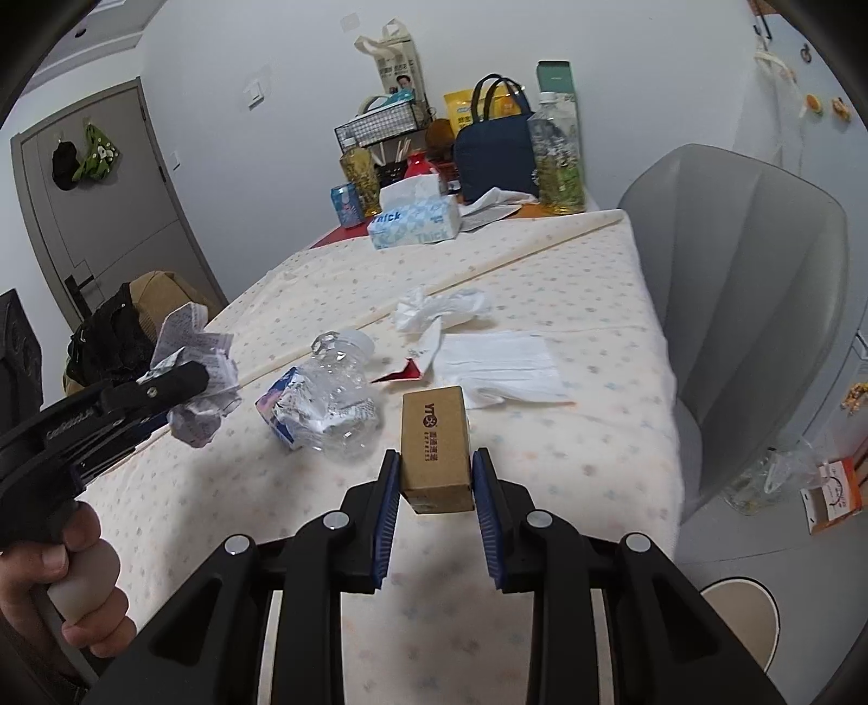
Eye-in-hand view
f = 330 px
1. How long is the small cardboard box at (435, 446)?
It measures roughly 0.050 meters.
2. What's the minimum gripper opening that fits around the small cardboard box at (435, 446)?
Around 0.025 meters, I'd say.
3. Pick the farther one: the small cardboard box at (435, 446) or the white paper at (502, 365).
The white paper sits farther back.
